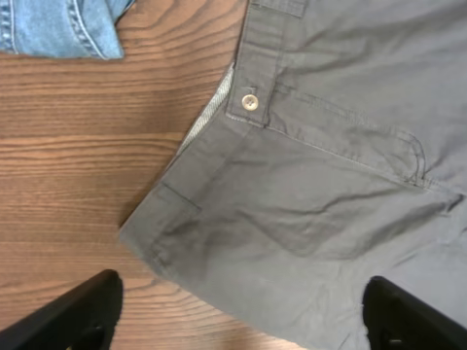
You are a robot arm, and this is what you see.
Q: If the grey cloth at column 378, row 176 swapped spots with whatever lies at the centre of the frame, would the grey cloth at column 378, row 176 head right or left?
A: left
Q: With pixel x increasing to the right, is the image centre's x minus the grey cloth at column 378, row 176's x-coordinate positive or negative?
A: negative
